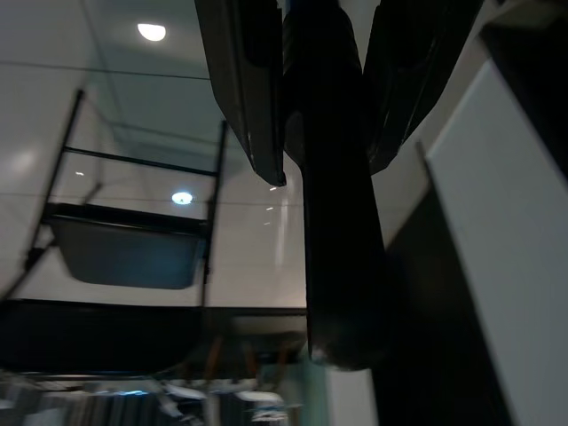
Measured from the camera, the spot at (214,202) is 85.5 cm away.
Comparing how far the spot at (364,340) and the spot at (201,235) are from the camera, the farther is the spot at (201,235).
The camera is separated from the spot at (123,61) by 77.5 cm.
The spot at (175,81) lies at roughly 81.3 cm from the camera.
As far as I can tell, the spot at (103,72) is 79.2 cm from the camera.
